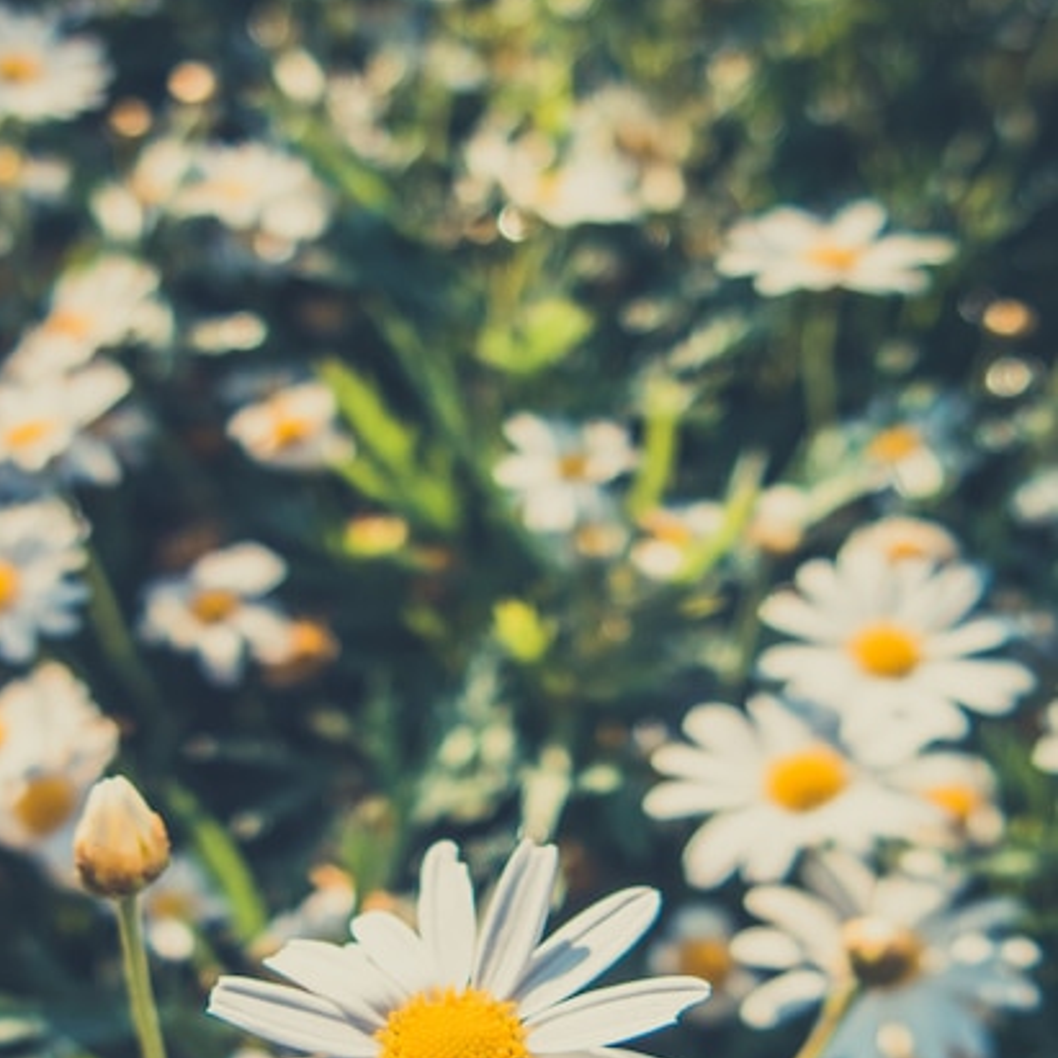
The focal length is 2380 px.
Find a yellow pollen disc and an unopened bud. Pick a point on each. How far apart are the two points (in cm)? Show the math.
Yellow pollen disc: at (454, 1051), depth ≈ 19.8 cm
Unopened bud: at (119, 843), depth ≈ 20.3 cm
Difference in the image plane ≈ 3.3 cm
Depth difference = 20.3 − 19.8 = 0.5 cm
Straight-line distance = √(difference in the image plane² + depth difference²) = √(3.3² + 0.5²) = 3.3 cm
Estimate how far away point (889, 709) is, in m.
0.27
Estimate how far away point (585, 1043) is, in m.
0.20
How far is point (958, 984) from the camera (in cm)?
25.2
